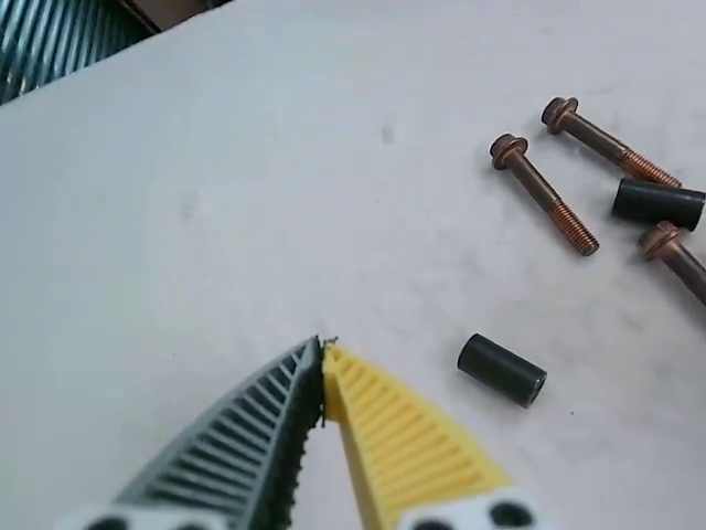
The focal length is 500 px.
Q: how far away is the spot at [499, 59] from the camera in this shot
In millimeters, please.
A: I'd say 285 mm.
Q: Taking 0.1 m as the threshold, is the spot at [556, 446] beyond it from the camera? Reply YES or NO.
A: YES.
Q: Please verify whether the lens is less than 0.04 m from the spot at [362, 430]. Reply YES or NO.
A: NO.
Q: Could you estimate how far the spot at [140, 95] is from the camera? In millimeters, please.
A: I'd say 398 mm.
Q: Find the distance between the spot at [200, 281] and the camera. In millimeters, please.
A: Its depth is about 296 mm.
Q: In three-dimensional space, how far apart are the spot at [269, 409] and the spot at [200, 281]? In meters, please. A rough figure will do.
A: Around 0.21 m.
